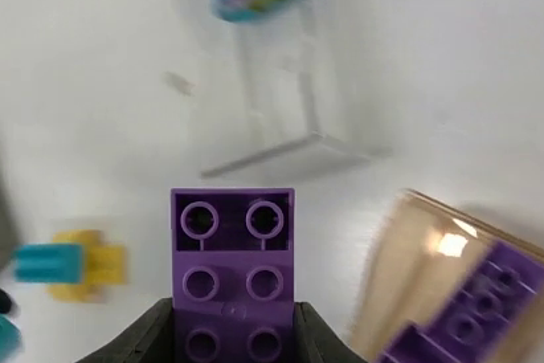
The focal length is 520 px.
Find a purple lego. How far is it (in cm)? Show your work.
Position in the image: (233, 233)
Endpoints: (174, 308), (293, 308)
Size in pixels = 293 - 174 = 119 px
Actual size: about 2.9 cm
Depth = focal length * actual size / size in pixels = 520 * 2.9 / 119 = 12.7 cm
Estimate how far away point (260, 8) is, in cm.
35.0
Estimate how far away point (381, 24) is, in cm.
31.4
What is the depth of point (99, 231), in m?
0.448
